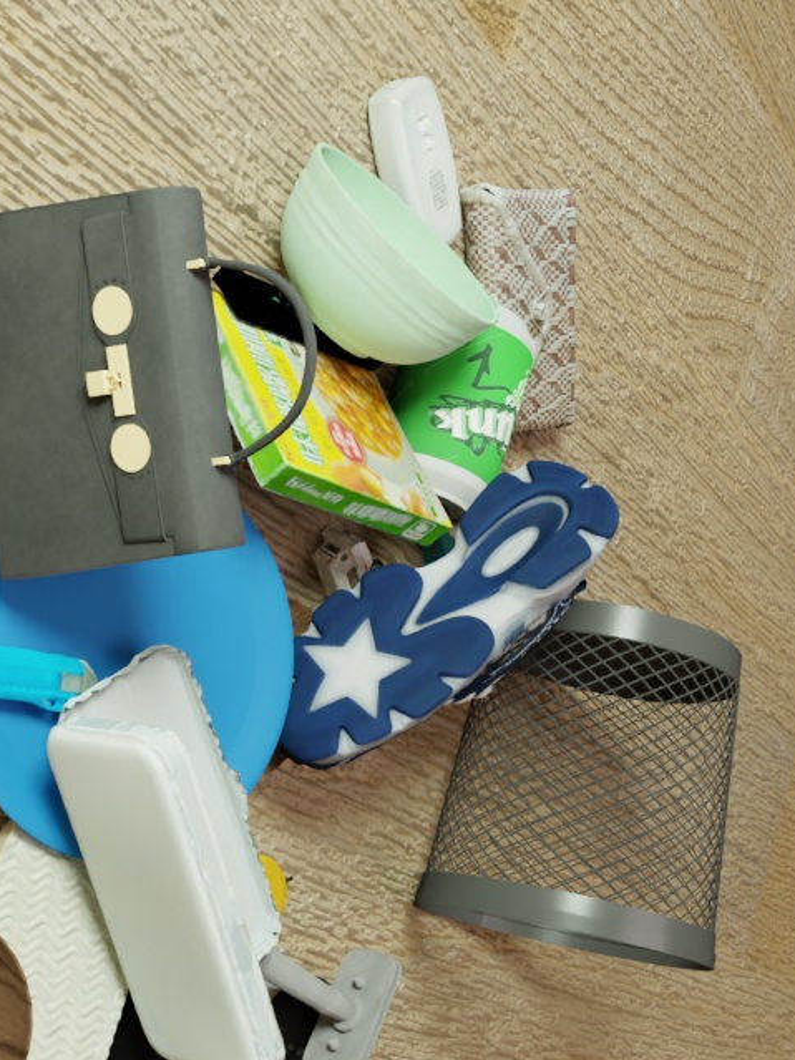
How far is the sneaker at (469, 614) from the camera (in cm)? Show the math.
Edges: (279, 739), (616, 502)
Real size across the line of sight ~ 26.8 cm
Size in pixels = sqrt((616 - 279)**2 + (739 - 502)**2) = 412 px
Focal length ~ 1520 px
Distance = focal length * real size / size in pixels = 1520 * 26.8 / 412 = 98.9 cm
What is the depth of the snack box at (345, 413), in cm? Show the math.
Edges: (216, 284), (442, 535)
Real size across the line of sight ~ 20.2 cm
Size in pixels = sqrt((442 - 216)**2 + (535 - 284)**2) = 338 px
Distance = focal length * real size / size in pixels = 1520 * 20.2 / 338 = 90.8 cm
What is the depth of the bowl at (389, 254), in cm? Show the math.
Edges: (312, 150), (493, 325)
Real size across the line of sight ~ 15.4 cm
Size in pixels = sqrt((493 - 312)**2 + (325 - 150)**2) = 252 px
Distance = focal length * real size / size in pixels = 1520 * 15.4 / 252 = 92.9 cm
